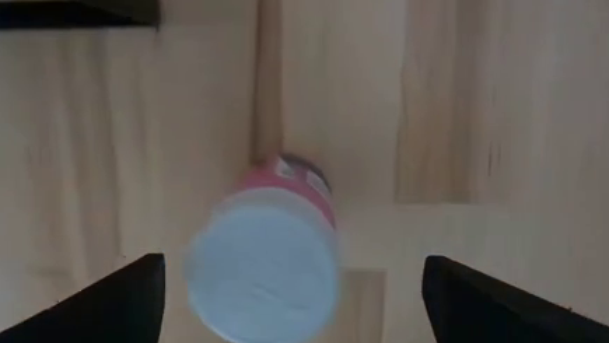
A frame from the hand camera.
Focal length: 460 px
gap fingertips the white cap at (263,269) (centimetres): 1.2
